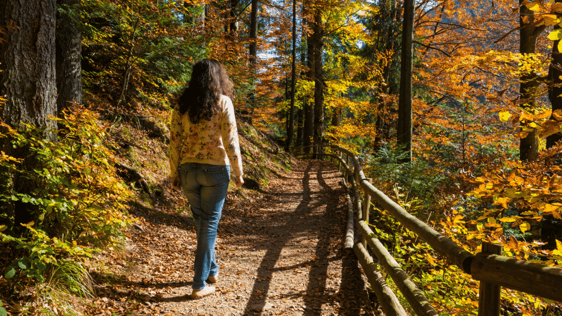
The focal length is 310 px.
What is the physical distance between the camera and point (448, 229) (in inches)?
113

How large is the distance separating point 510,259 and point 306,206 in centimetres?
673

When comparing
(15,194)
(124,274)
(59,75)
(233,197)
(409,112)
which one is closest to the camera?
(15,194)

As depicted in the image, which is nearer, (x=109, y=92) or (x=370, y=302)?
(x=370, y=302)

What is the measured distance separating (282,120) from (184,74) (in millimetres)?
19541

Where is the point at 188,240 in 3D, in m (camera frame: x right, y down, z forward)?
(-1.47, 1.31, 4.89)

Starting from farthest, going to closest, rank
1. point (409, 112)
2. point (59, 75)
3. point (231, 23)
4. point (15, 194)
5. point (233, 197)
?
point (231, 23)
point (409, 112)
point (233, 197)
point (59, 75)
point (15, 194)

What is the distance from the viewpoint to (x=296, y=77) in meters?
19.9

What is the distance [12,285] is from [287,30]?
721 inches

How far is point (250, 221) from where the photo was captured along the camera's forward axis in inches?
265

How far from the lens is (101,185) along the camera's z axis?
3.03 metres

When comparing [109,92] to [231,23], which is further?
[231,23]

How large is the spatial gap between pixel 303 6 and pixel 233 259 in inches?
624

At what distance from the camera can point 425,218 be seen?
5473 millimetres

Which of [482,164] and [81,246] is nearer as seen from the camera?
[81,246]

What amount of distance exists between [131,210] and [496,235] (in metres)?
4.67

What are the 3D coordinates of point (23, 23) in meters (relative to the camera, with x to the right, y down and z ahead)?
(-2.50, -1.30, 3.00)

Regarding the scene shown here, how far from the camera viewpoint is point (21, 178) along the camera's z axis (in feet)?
9.34

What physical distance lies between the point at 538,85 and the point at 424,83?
6254 millimetres

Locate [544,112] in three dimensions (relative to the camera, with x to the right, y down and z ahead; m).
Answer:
(1.46, -0.25, 1.72)

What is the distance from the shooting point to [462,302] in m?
2.79

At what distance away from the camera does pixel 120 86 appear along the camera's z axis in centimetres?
613

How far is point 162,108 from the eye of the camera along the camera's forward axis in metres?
7.59
